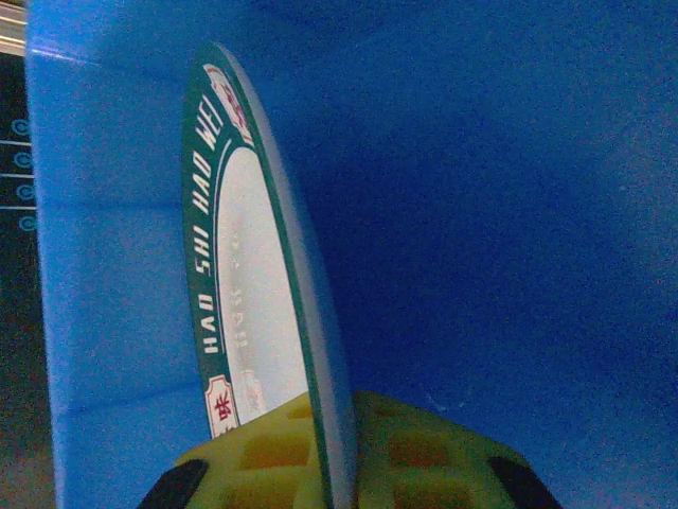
[request] In this picture, how far from the camera is the plate at 249,285?
(A) 16.5 cm
(B) 28.1 cm
[reply] (A) 16.5 cm
[request] In this picture, how far from the camera is the bin at 509,212?
(A) 39.3 cm
(B) 25.5 cm
(C) 16.5 cm
(D) 10.7 cm
[reply] (D) 10.7 cm
[request] In this picture, how far from the camera is point 656,274?
(A) 8.3 cm
(B) 18.1 cm
[reply] (A) 8.3 cm
[request] In this picture, how far from the camera is point 173,389?
(A) 9.8 cm
(B) 21.1 cm
(C) 4.5 cm
(D) 45.6 cm
[reply] (B) 21.1 cm
[request] In this picture, how far from the camera is point 444,391?
(A) 12.7 cm
(B) 5.8 cm
[reply] (A) 12.7 cm
